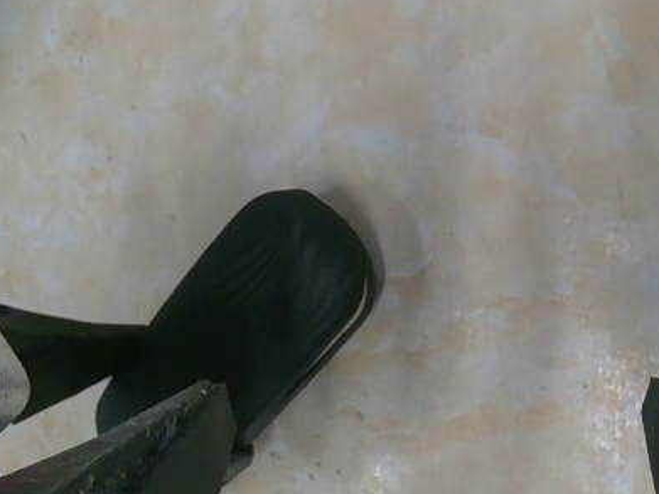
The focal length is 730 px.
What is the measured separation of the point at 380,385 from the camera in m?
0.29

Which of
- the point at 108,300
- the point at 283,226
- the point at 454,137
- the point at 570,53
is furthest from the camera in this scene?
the point at 108,300

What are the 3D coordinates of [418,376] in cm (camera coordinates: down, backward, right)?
(5.0, -27.5, 3.5)

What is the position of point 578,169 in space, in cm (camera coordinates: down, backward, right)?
(-2.6, -23.3, 8.2)

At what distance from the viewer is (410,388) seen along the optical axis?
0.28m

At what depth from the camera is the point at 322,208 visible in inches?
11.08

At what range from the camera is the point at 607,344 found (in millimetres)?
230

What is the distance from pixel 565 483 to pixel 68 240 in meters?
0.27

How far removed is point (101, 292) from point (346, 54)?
179 mm

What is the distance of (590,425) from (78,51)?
29.3 cm

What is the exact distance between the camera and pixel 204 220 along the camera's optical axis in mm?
336

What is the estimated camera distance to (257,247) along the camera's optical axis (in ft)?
0.95

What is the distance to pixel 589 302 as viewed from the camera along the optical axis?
0.23 metres

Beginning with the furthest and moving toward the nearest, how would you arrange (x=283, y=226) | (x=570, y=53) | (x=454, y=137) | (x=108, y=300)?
(x=108, y=300)
(x=283, y=226)
(x=454, y=137)
(x=570, y=53)

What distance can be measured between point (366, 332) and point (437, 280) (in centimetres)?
3.9

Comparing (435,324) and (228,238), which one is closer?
(435,324)

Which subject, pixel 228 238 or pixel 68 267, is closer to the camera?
pixel 228 238

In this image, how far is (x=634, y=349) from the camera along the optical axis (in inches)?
8.84

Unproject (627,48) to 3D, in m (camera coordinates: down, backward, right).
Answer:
(-0.063, -0.222, 0.094)

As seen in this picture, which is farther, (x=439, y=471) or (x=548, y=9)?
(x=439, y=471)

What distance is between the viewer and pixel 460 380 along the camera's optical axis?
0.26 meters

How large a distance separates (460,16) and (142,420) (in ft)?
0.62

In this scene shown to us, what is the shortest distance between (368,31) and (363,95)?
2.3 cm
